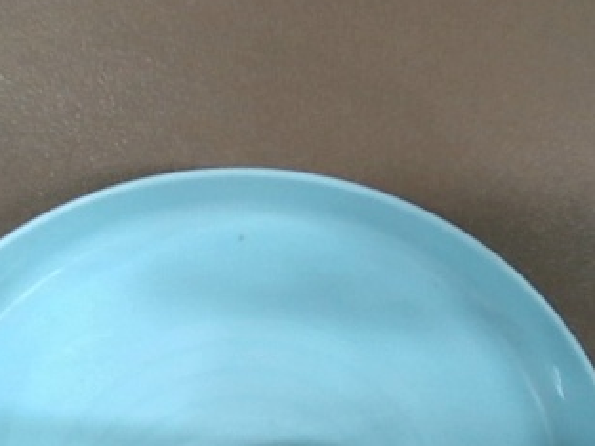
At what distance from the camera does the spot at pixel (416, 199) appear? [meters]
0.179 meters.
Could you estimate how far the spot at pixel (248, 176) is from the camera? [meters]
0.158 meters.
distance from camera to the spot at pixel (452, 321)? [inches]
6.7 inches.
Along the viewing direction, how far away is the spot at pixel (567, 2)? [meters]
0.178 meters.
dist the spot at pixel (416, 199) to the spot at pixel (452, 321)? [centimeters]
3.1 centimeters.
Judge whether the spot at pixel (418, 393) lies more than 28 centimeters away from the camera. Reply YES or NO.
NO.
